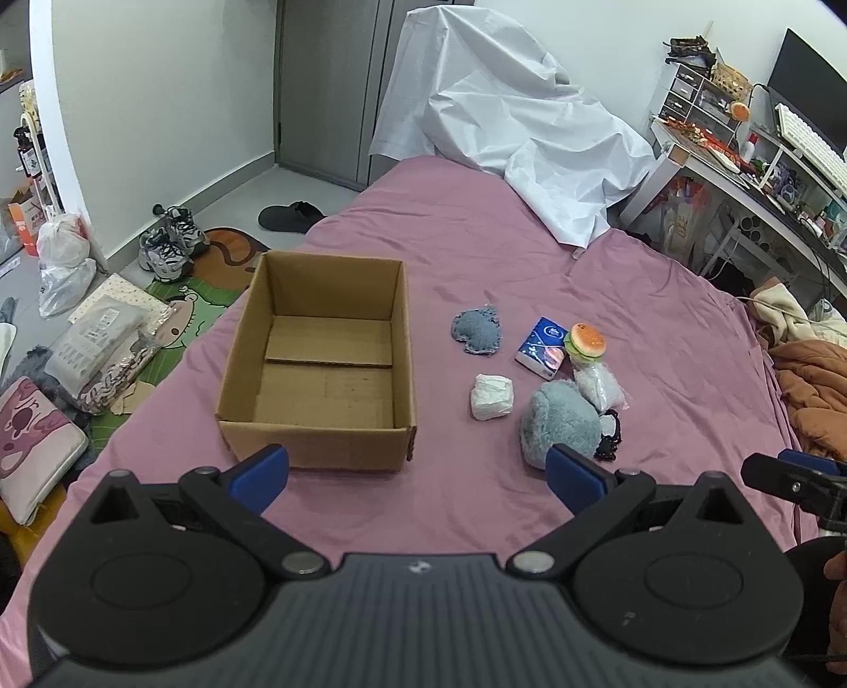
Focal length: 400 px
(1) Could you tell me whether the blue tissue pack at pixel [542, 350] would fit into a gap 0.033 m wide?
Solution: No.
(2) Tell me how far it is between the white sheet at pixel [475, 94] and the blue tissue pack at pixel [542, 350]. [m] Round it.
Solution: 0.66
